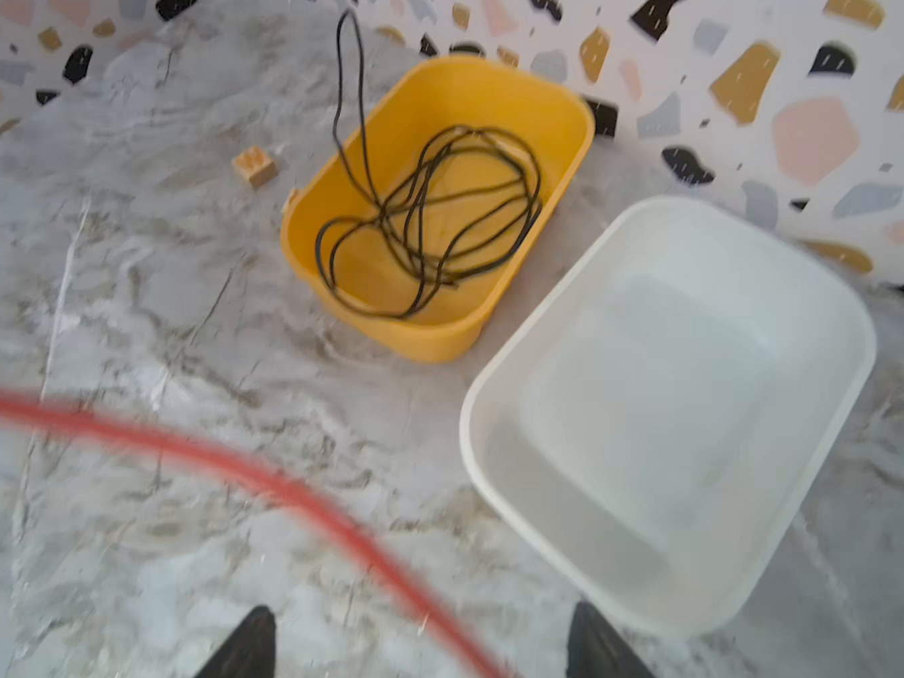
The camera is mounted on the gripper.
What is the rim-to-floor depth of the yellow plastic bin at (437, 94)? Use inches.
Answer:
2.4
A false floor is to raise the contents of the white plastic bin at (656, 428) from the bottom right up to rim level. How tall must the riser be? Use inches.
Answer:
2.5
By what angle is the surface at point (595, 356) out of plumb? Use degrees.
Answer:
88
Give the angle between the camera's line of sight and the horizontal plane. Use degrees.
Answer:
61
